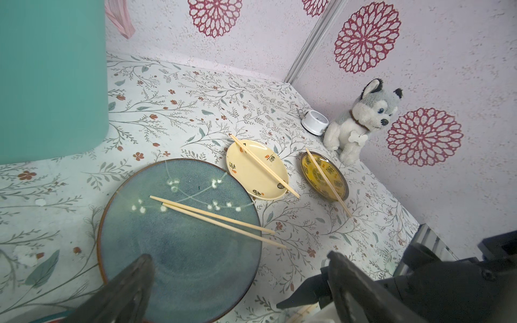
If I'm looking through this camera, how far away is the cream plate seen at (259, 183), in inches? Answer in a sentence. Answer: From the viewpoint of this photo, the cream plate seen at (259, 183) is 14.6 inches away.
Needed: the hand-frame displacement taking the fingertips to the teal bin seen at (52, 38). I need it in inches. Answer in a sentence. Answer: In the tool frame, the teal bin is offset from the fingertips by 6.7 inches to the left, 4.2 inches up and 5.0 inches forward.
Is the gripper's aim off the blue plate seen at (205, 258) by no more than 2 inches? Answer: Nope.
Is the cream plate seen at (259, 183) leftward or rightward of the gripper? Answer in a sentence. Answer: Measured against the claw, the cream plate seen at (259, 183) lies right.
